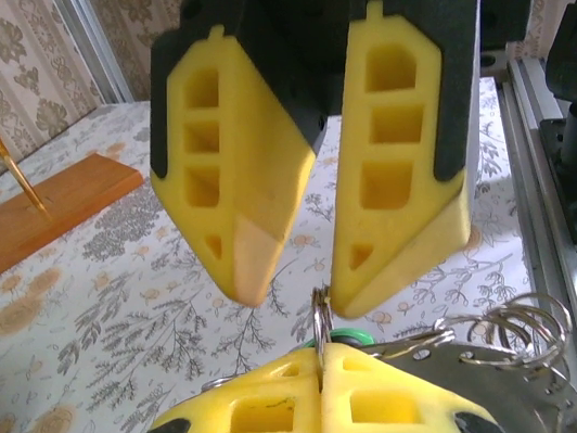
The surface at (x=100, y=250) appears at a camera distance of 0.449 metres.
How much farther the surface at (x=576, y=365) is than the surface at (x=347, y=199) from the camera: 0.160 metres.
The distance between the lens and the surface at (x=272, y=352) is 0.304 metres.
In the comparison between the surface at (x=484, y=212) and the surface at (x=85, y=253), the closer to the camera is the surface at (x=484, y=212).
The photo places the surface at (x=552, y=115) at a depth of 0.469 metres.
